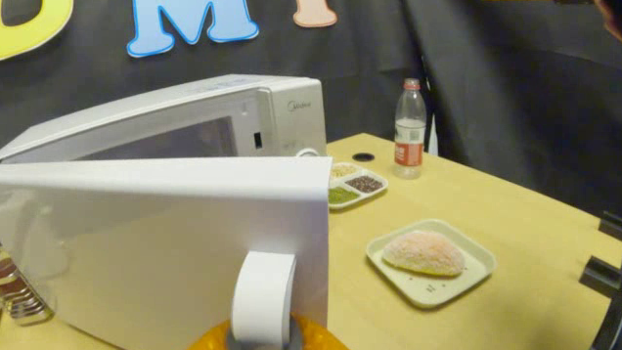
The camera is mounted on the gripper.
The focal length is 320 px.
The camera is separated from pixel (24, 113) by 43.6 centimetres.
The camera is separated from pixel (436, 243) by 42.2 centimetres.
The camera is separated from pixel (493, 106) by 91.9 centimetres.
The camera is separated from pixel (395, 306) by 34.8 centimetres.
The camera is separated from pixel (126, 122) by 27.6 centimetres.
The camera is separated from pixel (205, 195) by 11.7 centimetres.
